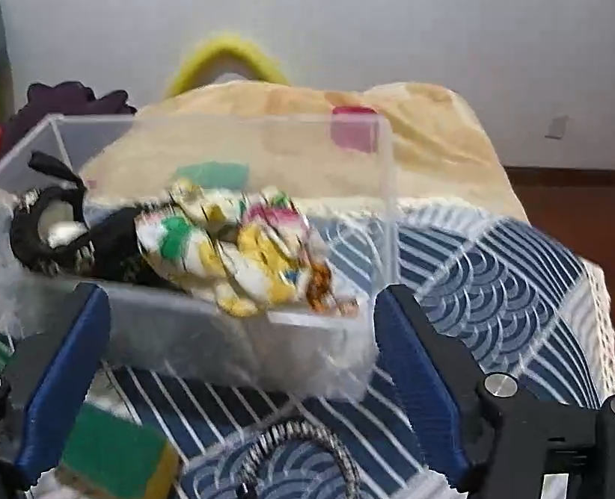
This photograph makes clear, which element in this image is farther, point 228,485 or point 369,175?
point 369,175

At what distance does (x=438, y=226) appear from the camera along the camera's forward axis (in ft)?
0.99

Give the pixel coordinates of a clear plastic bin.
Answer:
(327, 356)

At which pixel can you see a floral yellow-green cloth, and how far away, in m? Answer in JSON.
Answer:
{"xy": [245, 252], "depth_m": 0.188}

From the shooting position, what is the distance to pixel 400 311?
107mm

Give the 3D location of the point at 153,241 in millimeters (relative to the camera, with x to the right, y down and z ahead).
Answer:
(-64, -2, 186)

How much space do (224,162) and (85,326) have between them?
238 millimetres

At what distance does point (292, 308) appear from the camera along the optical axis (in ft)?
0.61

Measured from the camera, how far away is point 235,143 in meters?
0.31

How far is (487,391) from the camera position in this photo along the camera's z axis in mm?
80

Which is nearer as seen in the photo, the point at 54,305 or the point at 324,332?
the point at 324,332

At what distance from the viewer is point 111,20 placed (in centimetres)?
140.5

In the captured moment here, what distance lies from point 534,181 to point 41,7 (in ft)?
6.88

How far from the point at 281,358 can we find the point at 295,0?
146.4 centimetres

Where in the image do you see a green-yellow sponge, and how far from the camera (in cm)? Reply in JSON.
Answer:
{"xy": [117, 461], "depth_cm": 17.3}

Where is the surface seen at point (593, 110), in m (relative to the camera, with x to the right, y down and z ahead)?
(1.204, -0.507, 1.586)

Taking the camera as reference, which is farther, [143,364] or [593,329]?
[593,329]

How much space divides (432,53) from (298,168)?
1.40 metres

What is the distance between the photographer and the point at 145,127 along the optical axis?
30.6cm

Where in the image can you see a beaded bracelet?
(297,491)

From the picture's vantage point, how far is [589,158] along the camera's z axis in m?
1.72
